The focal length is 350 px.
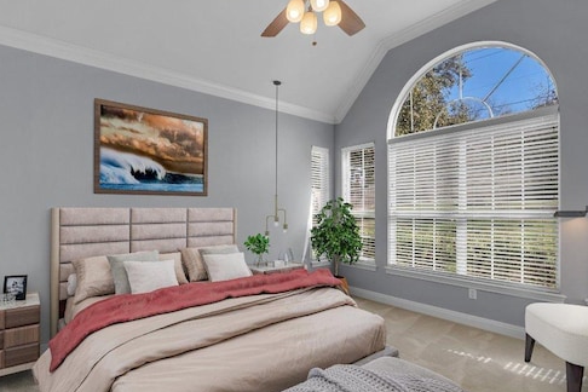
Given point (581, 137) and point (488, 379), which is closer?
point (488, 379)

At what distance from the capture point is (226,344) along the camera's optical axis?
6.76ft

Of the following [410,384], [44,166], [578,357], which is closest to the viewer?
[410,384]

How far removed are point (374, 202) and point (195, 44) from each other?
338 centimetres

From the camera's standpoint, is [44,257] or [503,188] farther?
[503,188]

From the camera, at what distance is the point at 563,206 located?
12.5 feet

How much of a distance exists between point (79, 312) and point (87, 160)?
5.46ft

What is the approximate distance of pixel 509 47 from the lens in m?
4.35

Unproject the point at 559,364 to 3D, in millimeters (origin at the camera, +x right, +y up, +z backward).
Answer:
(2400, -1549, -3423)

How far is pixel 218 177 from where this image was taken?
15.2 ft

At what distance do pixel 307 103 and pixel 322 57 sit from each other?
84cm

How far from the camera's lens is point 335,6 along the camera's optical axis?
7.57ft

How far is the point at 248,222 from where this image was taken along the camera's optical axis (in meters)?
4.95

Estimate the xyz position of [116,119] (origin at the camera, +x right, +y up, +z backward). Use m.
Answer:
(-1.94, 0.84, -3.70)

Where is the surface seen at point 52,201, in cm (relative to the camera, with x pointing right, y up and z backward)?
(-239, -5, -326)

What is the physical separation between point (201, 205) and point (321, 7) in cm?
287

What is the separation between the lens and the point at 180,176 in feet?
13.9

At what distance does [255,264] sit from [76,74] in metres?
3.13

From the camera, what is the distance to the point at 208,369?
1752 millimetres

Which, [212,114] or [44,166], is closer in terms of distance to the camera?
[44,166]

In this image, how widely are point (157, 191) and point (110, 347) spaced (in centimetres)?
241

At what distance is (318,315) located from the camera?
8.82 ft

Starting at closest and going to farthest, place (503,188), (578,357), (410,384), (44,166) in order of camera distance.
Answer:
1. (410,384)
2. (578,357)
3. (44,166)
4. (503,188)
